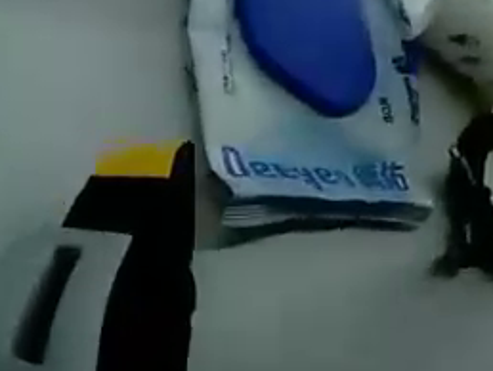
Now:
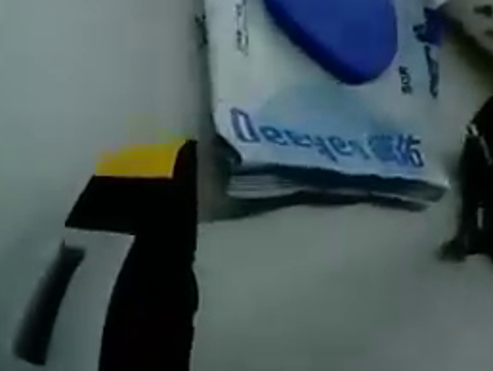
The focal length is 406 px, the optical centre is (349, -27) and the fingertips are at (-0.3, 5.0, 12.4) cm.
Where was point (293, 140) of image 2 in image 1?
[280, 173]
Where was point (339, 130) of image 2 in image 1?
[324, 161]
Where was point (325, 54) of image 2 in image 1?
[307, 91]
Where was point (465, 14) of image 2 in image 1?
[441, 43]
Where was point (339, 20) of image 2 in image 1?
[319, 58]
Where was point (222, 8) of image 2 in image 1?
[209, 56]
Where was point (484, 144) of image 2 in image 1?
[466, 165]
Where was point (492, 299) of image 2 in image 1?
[485, 311]
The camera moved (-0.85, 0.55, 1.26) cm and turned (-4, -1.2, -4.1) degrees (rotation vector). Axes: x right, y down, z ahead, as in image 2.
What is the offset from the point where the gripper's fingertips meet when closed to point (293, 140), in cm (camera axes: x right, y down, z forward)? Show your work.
Same point in image 1: (280, 173)
Lens distortion: too large to triangulate
Depth by eye ≈ 12.7 cm
Right of the camera ≈ -1.9 cm
Down from the camera ≈ 5.6 cm
Offset = (right, down, depth) - fingertips = (-1.9, 5.6, 12.7) - (-0.3, 5.0, 12.4) = (-1.6, 0.6, 0.3) cm
Between the fingers? yes
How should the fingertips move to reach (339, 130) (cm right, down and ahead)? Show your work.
Same point in image 1: (324, 161)
Lens distortion: too large to triangulate
Depth by eye ≈ 14.7 cm
Right of the camera ≈ -0.4 cm
Down from the camera ≈ 6.0 cm
Offset = (right, down, depth) - fingertips = (-0.4, 6.0, 14.7) - (-0.3, 5.0, 12.4) = (-0.1, 1.0, 2.3) cm
Between the fingers? no
